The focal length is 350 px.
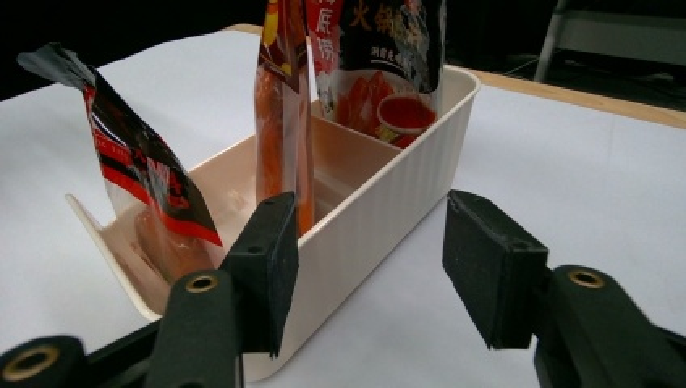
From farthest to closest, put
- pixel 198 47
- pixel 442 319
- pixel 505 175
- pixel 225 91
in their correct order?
pixel 198 47
pixel 225 91
pixel 505 175
pixel 442 319

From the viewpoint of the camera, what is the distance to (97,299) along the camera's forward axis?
23.9cm

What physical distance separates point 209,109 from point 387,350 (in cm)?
35.8

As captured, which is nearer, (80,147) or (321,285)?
(321,285)

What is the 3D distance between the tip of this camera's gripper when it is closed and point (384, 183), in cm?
6.5

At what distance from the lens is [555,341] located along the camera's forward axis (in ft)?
0.213

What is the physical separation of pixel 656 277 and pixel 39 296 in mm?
408

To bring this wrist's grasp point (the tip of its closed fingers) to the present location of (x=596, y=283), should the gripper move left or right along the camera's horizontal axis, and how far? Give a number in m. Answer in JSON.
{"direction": "right", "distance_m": 0.038}

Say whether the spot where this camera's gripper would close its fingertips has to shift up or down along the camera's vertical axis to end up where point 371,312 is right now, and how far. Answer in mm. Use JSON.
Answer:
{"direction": "down", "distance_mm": 66}

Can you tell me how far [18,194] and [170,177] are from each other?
31.4cm

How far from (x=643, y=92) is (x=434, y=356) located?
2.014 meters

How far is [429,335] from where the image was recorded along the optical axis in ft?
0.661

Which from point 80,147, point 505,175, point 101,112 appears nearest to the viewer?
point 101,112

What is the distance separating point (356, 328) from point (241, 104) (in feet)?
1.065

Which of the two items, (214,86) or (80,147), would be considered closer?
(80,147)

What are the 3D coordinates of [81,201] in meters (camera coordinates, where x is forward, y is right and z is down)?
(0.319, -0.238, 0.007)

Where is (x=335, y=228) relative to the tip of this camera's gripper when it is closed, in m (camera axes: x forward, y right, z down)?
(0.046, -0.012, 0.009)

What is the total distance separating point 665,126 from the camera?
0.331 metres

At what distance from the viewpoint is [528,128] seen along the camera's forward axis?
34.6cm

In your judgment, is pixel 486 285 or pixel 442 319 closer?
pixel 486 285

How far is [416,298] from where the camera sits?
8.65 inches

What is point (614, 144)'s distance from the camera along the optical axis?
31.7 centimetres

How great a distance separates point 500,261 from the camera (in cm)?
7.1

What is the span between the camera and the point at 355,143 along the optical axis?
0.258 meters

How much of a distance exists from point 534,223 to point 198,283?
9.96 inches

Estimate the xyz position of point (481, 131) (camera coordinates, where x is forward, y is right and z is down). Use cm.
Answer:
(34.7, 13.7, -6.2)

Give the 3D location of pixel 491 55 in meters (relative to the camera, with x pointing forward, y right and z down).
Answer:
(1.934, 0.821, -0.765)
